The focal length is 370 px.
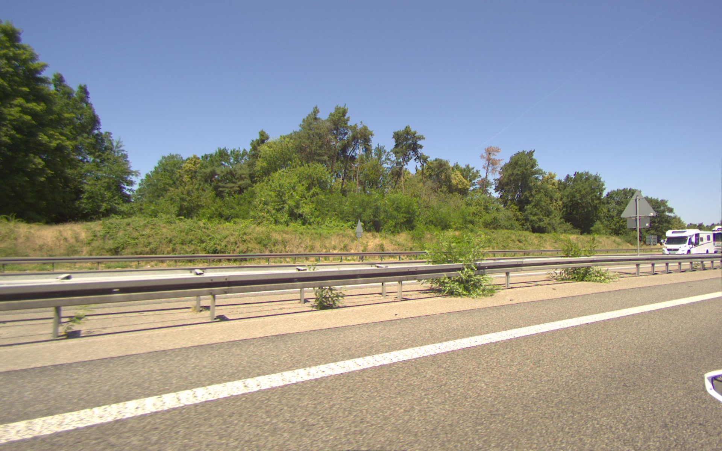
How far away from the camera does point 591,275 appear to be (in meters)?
12.3

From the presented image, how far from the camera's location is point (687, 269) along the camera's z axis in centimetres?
1544

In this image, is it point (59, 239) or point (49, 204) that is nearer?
point (59, 239)

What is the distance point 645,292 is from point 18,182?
122ft

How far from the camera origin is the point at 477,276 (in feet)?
29.6

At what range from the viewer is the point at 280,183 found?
3551 cm

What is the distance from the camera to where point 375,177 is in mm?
68991

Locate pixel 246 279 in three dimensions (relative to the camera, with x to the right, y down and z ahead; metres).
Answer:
(-1.95, 0.82, 6.13)

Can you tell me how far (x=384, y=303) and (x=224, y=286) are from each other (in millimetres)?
3015

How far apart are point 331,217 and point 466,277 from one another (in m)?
28.9

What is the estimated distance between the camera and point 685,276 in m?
12.7

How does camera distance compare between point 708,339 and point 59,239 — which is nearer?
point 708,339

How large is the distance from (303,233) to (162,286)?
86.7ft

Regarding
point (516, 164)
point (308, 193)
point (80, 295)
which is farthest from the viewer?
point (516, 164)

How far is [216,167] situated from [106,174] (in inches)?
1023

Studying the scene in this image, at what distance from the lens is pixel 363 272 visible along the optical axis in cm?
736

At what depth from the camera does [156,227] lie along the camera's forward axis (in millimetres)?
26585

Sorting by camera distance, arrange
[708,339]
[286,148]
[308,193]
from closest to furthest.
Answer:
[708,339] < [308,193] < [286,148]

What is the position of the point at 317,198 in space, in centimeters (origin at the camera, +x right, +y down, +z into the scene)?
(-530, -325, 4194)

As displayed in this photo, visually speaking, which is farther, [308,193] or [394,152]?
[394,152]

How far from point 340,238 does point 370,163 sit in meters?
37.4

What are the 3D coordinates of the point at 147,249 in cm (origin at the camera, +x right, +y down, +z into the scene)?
(-1433, 135, 2451)

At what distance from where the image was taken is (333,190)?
1654 inches
